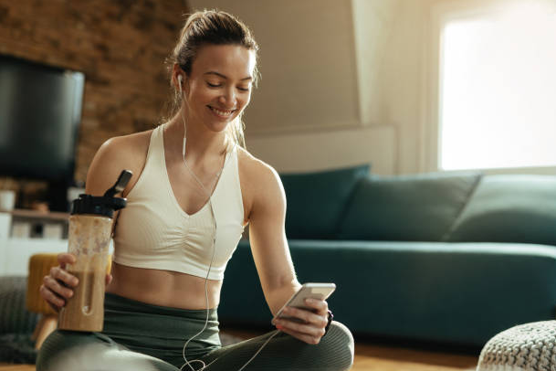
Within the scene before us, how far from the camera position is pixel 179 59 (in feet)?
4.50

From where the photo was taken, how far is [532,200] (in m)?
3.02

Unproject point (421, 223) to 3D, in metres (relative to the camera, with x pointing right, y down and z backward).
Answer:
(0.75, 0.20, -3.30)

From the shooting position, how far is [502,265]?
8.39 feet

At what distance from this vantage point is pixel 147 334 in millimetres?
1205

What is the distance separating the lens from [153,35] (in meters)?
5.22

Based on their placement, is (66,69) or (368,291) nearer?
(368,291)

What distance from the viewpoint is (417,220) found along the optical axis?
332cm

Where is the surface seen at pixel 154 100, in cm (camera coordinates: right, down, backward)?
(-102, -70, -525)

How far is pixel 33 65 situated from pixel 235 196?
11.7ft

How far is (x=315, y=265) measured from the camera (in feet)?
10.1

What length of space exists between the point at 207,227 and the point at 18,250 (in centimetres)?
309

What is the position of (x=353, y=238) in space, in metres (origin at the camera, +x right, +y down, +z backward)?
(0.43, 0.29, -3.55)

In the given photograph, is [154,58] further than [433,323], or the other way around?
[154,58]

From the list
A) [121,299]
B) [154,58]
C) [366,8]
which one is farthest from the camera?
[154,58]

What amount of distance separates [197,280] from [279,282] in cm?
17

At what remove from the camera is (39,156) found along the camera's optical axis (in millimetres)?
4486

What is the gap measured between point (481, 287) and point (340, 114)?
2.07 meters

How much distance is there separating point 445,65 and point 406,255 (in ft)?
5.99

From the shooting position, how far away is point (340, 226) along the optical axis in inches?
143

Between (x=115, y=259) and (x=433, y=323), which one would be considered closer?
(x=115, y=259)

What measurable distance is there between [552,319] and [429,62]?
2.20m

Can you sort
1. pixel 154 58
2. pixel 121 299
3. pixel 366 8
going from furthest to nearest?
pixel 154 58 > pixel 366 8 > pixel 121 299
